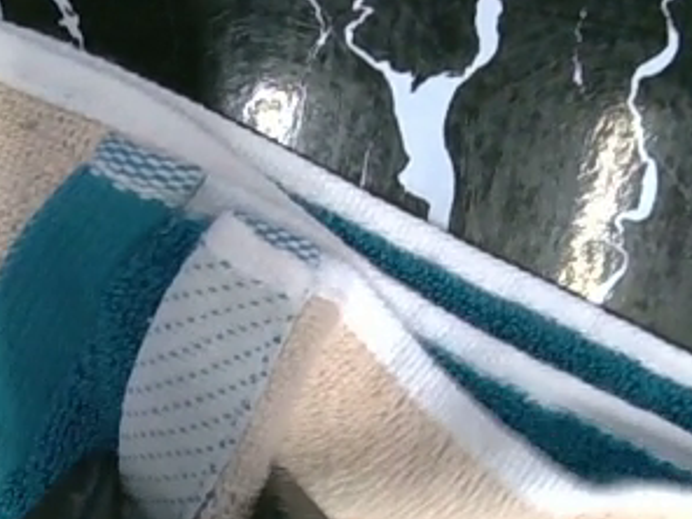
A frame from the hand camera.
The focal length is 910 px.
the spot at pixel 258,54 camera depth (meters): 0.140
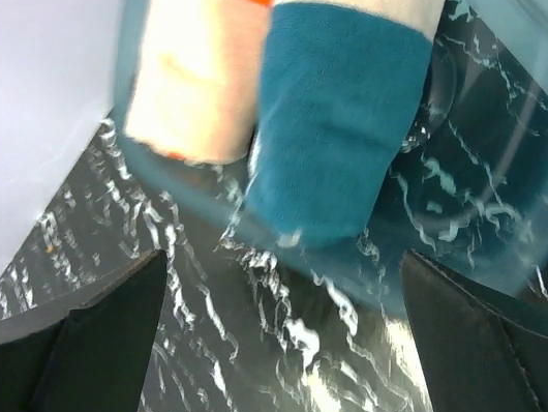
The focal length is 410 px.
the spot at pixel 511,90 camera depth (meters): 0.247
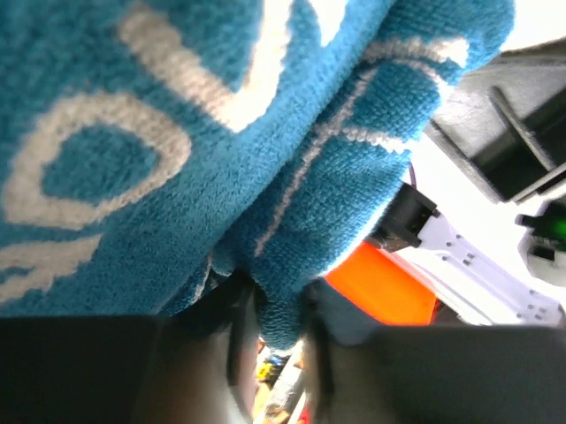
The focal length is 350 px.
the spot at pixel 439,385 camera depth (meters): 0.030
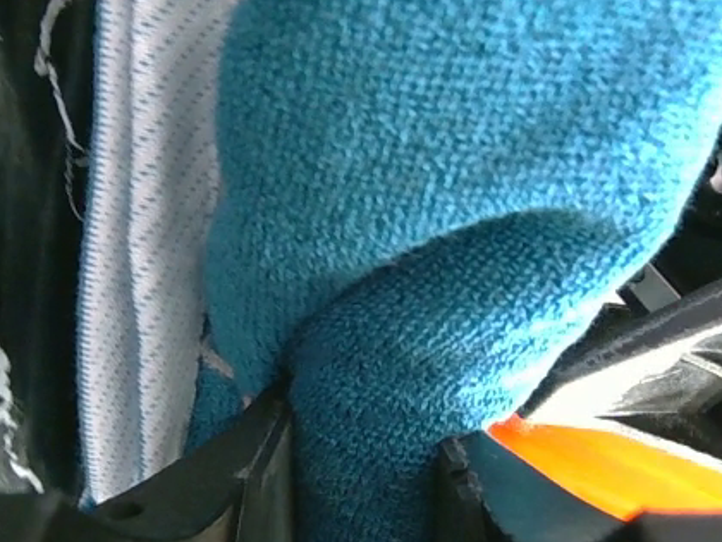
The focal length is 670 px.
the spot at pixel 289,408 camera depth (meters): 0.117
